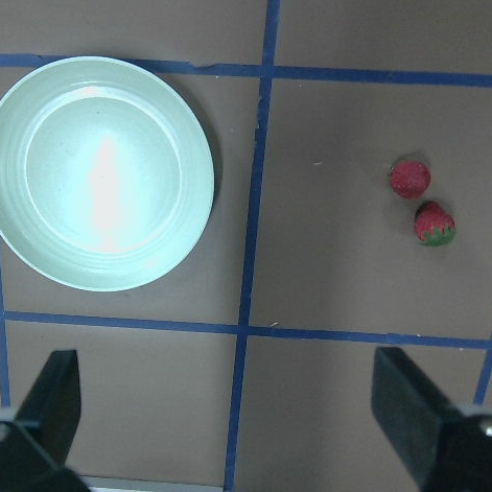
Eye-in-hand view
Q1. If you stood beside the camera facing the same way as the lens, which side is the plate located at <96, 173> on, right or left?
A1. left

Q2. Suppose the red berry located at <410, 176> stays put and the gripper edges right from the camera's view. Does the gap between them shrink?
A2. yes

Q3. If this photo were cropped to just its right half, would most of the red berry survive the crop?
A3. yes

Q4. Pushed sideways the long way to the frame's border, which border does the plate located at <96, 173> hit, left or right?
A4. right

